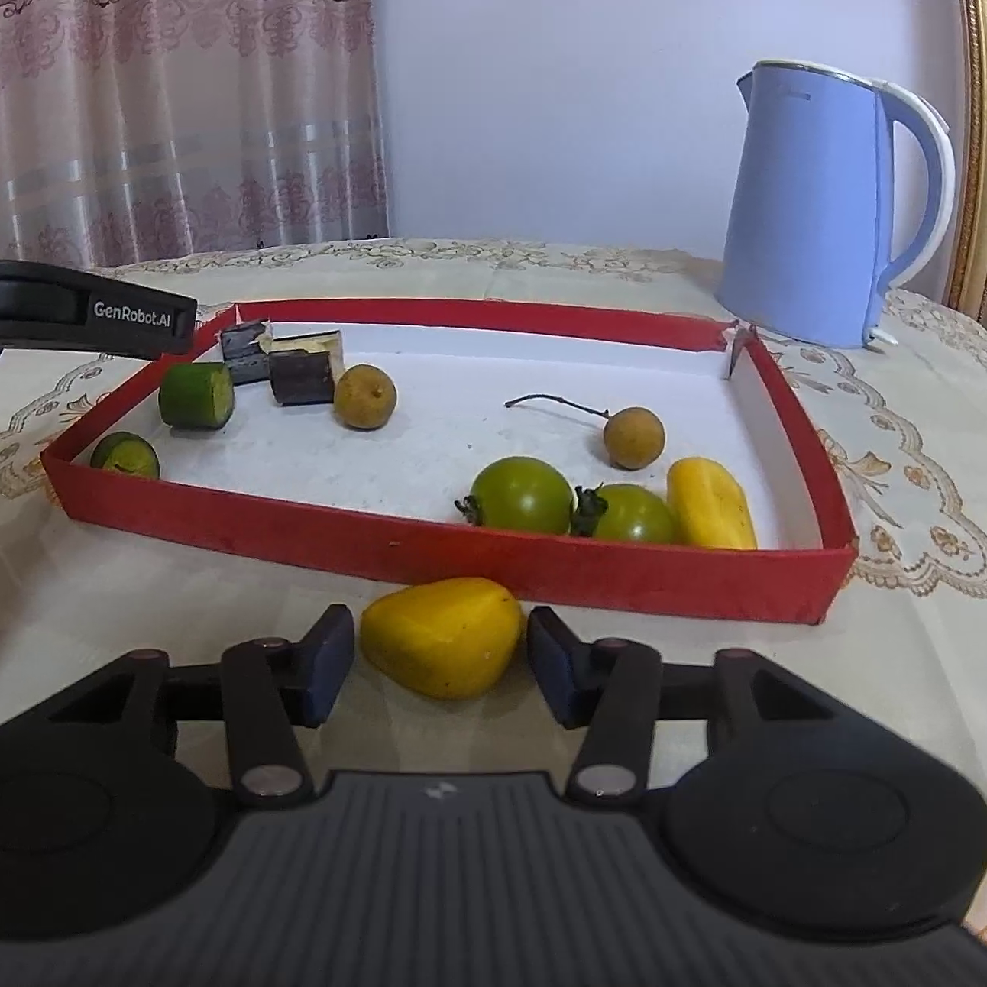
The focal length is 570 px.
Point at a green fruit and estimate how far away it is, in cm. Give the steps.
Pixel: (518, 492)
Edges: (471, 488), (572, 499)
Span in pixels = √((572 - 471)² + (499 - 488)²) = 102 px
Actual span ≈ 3.3 cm
Depth = focal length · actual span / span in pixels = 570 · 3.3 / 102 = 18.4 cm
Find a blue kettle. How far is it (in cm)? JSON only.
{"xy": [810, 271], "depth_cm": 35.1}
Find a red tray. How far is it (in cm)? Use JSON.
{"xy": [768, 585], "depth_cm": 15.1}
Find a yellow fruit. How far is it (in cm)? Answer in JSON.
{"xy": [446, 636], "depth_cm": 13.0}
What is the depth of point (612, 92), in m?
0.908
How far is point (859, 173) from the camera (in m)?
0.295
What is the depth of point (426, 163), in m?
1.180
